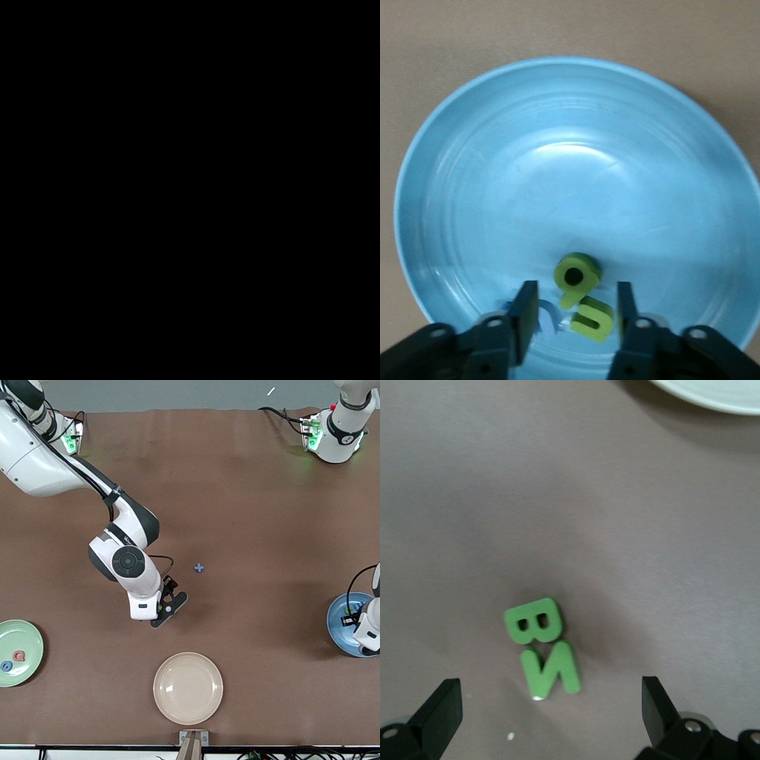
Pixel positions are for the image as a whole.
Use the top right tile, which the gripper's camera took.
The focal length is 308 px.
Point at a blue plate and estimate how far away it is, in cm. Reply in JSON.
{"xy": [577, 158], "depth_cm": 16.2}
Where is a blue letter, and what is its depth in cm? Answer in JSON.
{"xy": [547, 318], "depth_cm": 18.8}
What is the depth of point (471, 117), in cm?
15.6
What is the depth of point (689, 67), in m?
0.146
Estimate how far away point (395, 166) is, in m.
0.190
